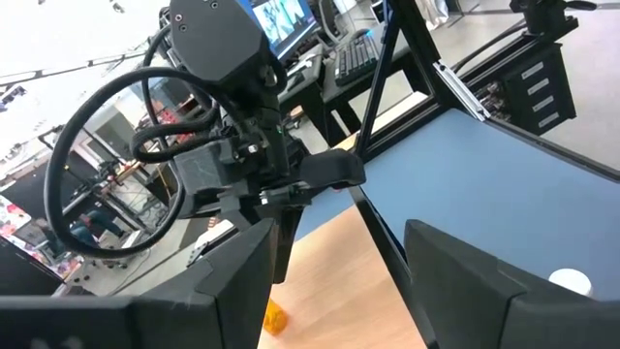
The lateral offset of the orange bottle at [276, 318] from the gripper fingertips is 4.0 cm to the left.
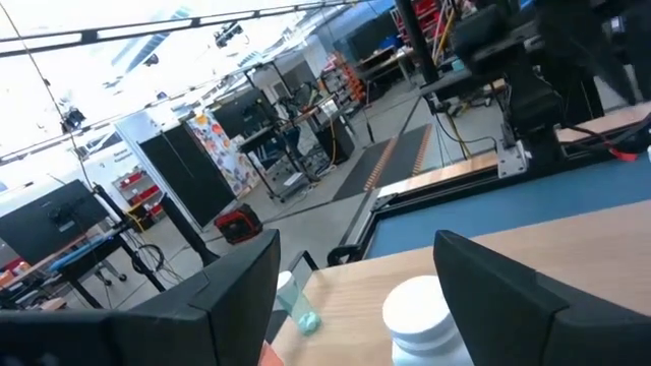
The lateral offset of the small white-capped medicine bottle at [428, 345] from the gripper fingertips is 4.8 cm to the right.
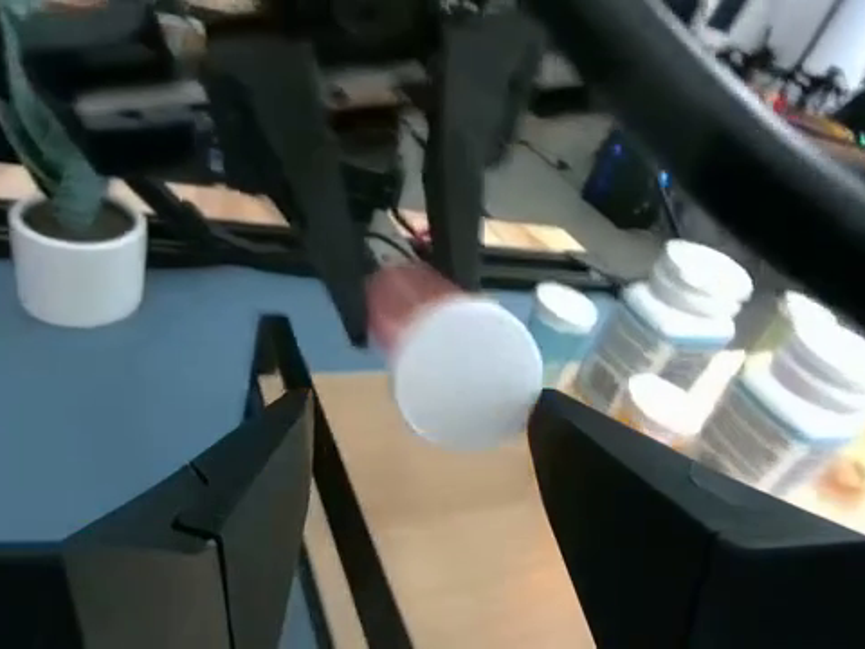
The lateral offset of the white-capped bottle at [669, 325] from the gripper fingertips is 11.6 cm to the right.
